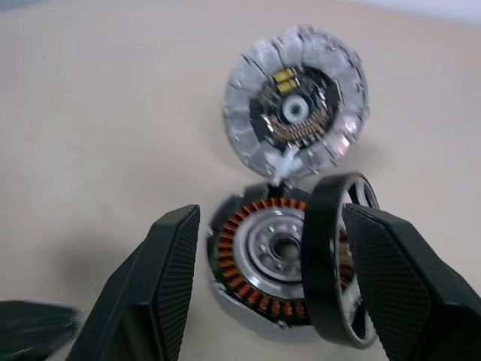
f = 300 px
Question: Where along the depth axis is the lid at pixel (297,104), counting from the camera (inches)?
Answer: That's 7.3 in.

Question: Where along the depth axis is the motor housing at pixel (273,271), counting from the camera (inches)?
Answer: That's 6.2 in.

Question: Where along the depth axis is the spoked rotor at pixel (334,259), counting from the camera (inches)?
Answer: That's 4.3 in.

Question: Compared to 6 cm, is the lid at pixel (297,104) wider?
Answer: yes

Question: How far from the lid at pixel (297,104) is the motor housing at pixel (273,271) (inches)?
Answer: ~4.0 in

